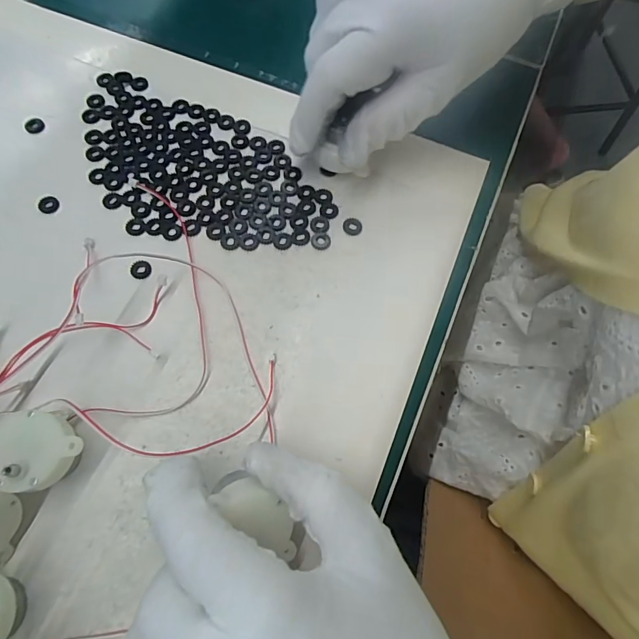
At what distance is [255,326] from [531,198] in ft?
0.985

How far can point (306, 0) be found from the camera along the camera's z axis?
0.321 meters

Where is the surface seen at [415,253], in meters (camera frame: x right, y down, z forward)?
(0.054, -0.037, 0.244)

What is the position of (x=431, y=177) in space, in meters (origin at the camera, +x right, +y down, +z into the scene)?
(0.068, -0.086, 0.264)

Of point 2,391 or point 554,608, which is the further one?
point 554,608

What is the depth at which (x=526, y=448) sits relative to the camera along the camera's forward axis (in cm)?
30.3

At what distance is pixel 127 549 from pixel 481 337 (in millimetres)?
273

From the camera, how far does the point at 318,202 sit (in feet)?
0.830

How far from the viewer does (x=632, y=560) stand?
0.180m

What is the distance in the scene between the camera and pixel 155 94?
10.84 inches

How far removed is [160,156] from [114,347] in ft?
0.392

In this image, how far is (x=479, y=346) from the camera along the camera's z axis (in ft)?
1.108

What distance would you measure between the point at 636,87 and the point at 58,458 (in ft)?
4.422

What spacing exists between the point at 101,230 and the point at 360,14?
0.563 ft

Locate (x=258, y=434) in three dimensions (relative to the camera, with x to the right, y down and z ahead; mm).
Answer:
(-28, 53, 203)

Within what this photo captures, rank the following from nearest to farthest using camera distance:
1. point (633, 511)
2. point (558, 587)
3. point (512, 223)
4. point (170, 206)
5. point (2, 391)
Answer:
1. point (633, 511)
2. point (2, 391)
3. point (170, 206)
4. point (558, 587)
5. point (512, 223)

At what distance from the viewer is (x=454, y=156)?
0.271 meters

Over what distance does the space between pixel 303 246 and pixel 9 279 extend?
156 millimetres

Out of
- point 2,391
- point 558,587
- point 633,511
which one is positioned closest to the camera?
point 633,511

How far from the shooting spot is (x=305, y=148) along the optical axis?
0.789ft

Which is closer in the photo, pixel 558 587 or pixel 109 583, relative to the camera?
pixel 109 583

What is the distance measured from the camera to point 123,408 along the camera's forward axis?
0.682 ft

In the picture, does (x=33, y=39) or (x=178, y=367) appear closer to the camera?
(x=178, y=367)
